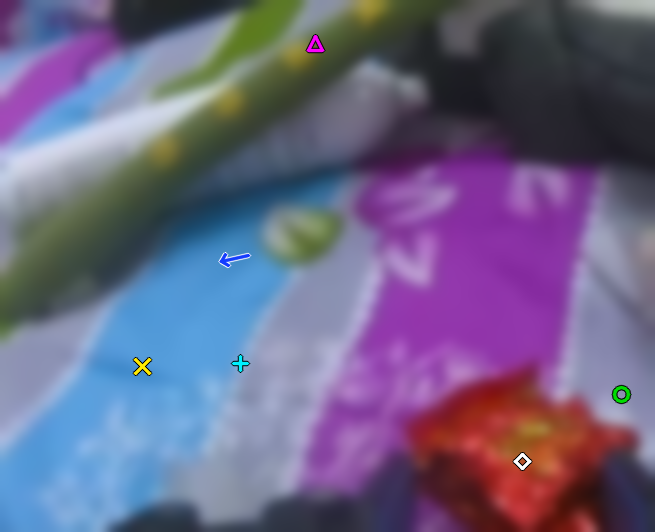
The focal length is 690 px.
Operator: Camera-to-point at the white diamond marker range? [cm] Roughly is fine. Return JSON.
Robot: {"result_cm": 14}
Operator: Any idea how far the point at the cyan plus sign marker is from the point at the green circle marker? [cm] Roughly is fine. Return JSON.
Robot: {"result_cm": 14}
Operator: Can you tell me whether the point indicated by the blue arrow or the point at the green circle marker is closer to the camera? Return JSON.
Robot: {"result": "point at the green circle marker"}
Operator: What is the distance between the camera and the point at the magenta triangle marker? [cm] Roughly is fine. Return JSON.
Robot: {"result_cm": 30}
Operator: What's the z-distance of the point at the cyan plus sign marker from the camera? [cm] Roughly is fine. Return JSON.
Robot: {"result_cm": 26}
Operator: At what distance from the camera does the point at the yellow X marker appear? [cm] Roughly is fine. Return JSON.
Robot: {"result_cm": 28}
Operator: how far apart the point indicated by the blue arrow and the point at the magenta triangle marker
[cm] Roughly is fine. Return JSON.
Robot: {"result_cm": 11}
